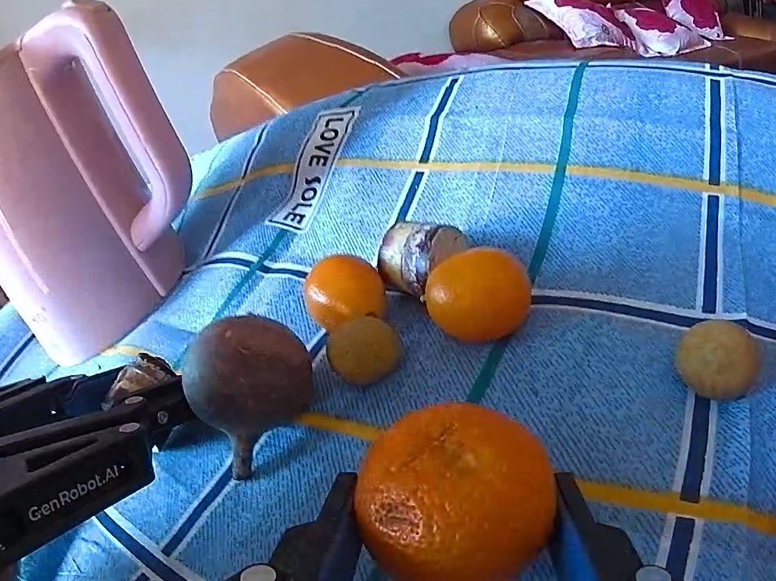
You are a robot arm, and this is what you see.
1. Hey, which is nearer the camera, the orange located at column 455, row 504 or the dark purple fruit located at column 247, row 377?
The orange
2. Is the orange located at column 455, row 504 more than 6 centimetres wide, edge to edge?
No
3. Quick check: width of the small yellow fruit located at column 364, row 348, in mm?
About 28 millimetres
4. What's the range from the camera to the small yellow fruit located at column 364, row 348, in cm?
About 17.8 centimetres
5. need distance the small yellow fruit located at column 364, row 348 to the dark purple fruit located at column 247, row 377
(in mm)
About 48 millimetres
